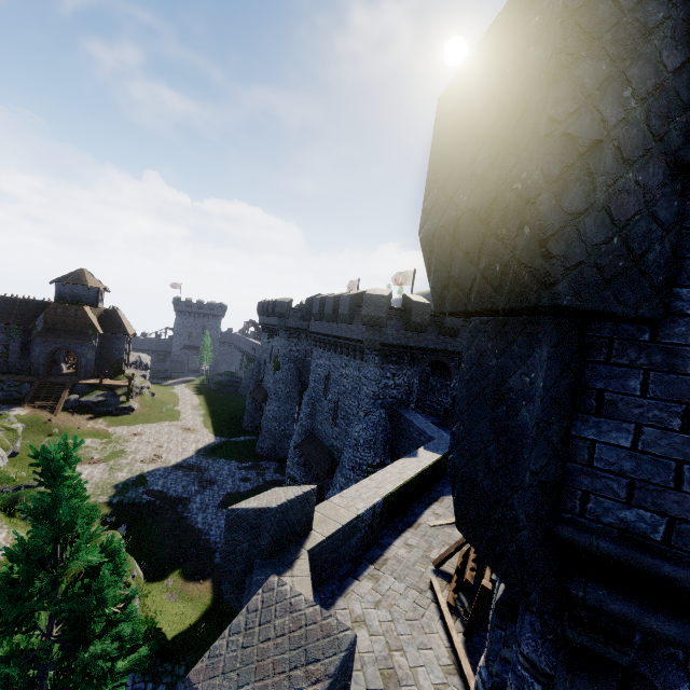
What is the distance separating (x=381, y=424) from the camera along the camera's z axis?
20516 millimetres

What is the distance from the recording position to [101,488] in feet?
86.3

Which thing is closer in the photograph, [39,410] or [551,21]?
[551,21]

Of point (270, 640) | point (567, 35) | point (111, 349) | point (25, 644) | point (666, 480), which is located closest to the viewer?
point (567, 35)

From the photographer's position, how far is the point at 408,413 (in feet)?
65.7

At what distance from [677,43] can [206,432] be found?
4570 centimetres

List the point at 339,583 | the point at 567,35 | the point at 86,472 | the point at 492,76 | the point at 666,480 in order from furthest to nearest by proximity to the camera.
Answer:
the point at 86,472
the point at 339,583
the point at 492,76
the point at 666,480
the point at 567,35

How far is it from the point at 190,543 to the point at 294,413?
18.4 m

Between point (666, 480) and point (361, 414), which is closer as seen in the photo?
point (666, 480)

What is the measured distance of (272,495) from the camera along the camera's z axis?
23.7 feet

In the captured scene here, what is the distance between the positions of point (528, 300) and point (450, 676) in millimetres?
6849

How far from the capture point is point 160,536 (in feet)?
73.4

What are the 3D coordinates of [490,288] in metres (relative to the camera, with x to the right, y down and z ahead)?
(0.91, -0.36, 2.17)

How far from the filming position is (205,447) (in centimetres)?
3734

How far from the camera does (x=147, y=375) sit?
2071 inches

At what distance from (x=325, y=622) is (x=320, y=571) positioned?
374 cm

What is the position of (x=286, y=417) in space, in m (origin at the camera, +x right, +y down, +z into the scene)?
(-6.48, 8.03, 38.06)

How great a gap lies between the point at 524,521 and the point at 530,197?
5.90 ft

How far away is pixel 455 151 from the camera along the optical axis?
2432 mm

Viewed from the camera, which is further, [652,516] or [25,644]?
[25,644]

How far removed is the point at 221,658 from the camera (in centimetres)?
378

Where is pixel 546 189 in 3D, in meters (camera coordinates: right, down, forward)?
(0.96, -0.74, 1.65)

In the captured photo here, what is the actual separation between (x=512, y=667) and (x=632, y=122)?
3.83 m
